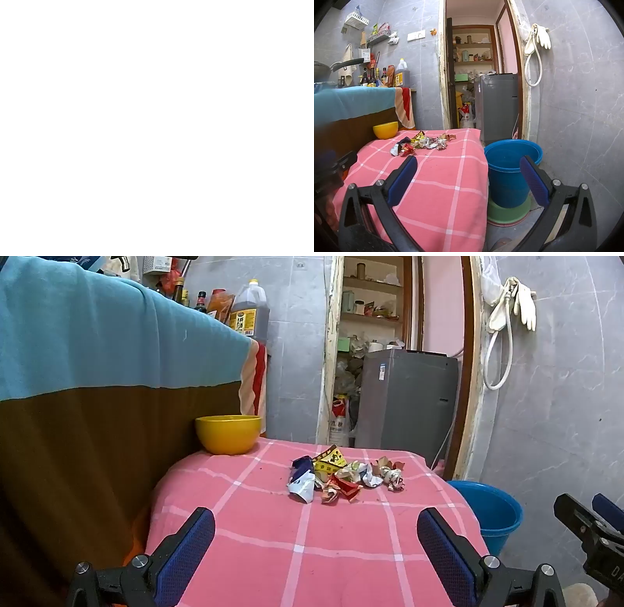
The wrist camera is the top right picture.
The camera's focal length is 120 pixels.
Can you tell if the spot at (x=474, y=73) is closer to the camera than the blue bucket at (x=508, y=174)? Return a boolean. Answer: False
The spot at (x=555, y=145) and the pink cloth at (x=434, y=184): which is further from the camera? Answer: The spot at (x=555, y=145)
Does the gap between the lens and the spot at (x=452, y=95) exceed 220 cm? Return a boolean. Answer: False
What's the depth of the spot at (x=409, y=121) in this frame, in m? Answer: About 0.748 m
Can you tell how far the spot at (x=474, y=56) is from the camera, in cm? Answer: About 199.2 cm
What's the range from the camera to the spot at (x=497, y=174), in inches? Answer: About 15.3 in
